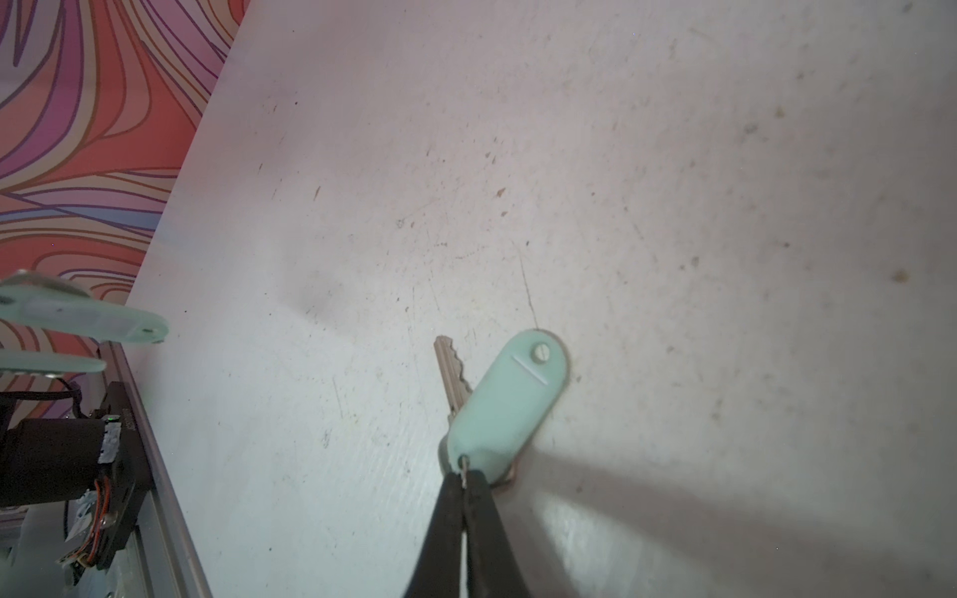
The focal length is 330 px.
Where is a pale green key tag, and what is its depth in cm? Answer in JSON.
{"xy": [513, 397], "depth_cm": 10.2}
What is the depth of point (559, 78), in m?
0.131
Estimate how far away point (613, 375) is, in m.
0.092
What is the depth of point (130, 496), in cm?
25.1
